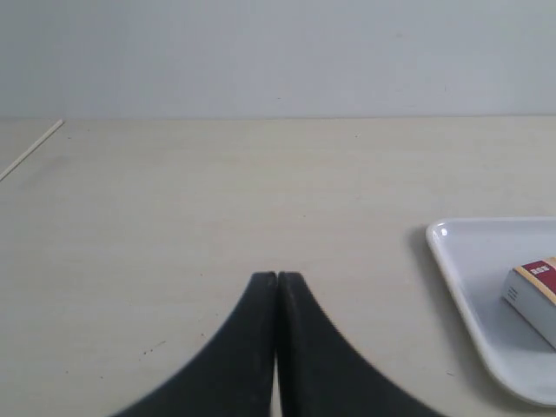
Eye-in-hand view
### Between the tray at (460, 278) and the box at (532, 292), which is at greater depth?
The tray.

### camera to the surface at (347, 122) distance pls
Roughly 66.1 cm.

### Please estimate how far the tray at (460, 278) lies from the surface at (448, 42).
Roughly 36.4 cm.

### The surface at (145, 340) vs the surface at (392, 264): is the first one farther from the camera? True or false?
False.

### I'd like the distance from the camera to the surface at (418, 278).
Roughly 37.5 cm.

